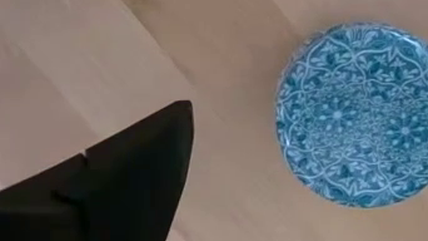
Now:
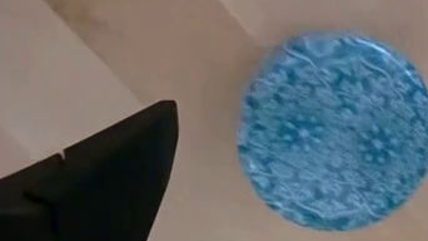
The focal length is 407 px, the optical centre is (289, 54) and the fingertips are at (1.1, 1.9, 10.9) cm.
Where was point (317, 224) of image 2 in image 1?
[342, 199]
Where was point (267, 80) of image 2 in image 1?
[308, 64]
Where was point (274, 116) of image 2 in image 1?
[312, 97]
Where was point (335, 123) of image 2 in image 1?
[367, 108]
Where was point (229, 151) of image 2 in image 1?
[268, 126]
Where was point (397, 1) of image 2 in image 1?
out of view
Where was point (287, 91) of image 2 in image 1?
[325, 74]
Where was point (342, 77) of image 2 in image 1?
[377, 66]
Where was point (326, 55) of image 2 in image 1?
[363, 45]
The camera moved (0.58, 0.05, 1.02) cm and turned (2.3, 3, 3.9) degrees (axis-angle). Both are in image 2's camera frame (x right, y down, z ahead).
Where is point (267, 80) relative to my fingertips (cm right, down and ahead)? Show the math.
Same point in image 1: (308, 64)
Lens distortion: small
With the camera's turn undone = (308, 64) rotated by (-2.3, -3, -3.9) degrees = (288, 80)
Parallax in x = 288 - 267 = 21 px
Pixels from centre = 288 - 289 = -1 px
Depth = (focal length × move right - pixels from centre × move ahead) / parallax = (407 × 0.58 - (-1) × 1.02) / 21 = (236.06 - (-1.02)) / 21 = 237.08 / 21 = 11.3 cm
Right of the camera = (x - centre x) × depth / focal length = (267 - 289) × 11.3 / 407 = -0.6 cm
Down from the camera = (y - centre y) × depth / focal length = (80 - 54) × 11.3 / 407 = 0.7 cm
From the fingertips = (right, down, depth) - fingertips = (-0.6, 0.7, 11.3) - (1.1, 1.9, 10.9) = (-1.7, -1.2, 0.4) cm
Would the fingertips close on that exact spot? maybe
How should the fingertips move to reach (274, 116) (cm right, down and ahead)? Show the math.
Same point in image 1: (312, 97)
Lens distortion: small
With the camera's turn undone = (312, 97) rotated by (-2.3, -3, -3.9) degrees = (294, 113)
Parallax in x = 294 - 274 = 20 px
Pixels from centre = 294 - 289 = 5 px
Depth = (focal length × move right - pixels from centre × move ahead) / parallax = (407 × 0.58 - 5 × 1.02) / 20 = (236.06 - 5.1) / 20 = 230.96 / 20 = 11.5 cm
Right of the camera = (x - centre x) × depth / focal length = (274 - 289) × 11.5 / 407 = -0.4 cm
Down from the camera = (y - centre y) × depth / focal length = (116 - 54) × 11.5 / 407 = 1.8 cm
From the fingertips = (right, down, depth) - fingertips = (-0.4, 1.8, 11.5) - (1.1, 1.9, 10.9) = (-1.5, -0.1, 0.6) cm
Would the fingertips close on that exact spot? maybe
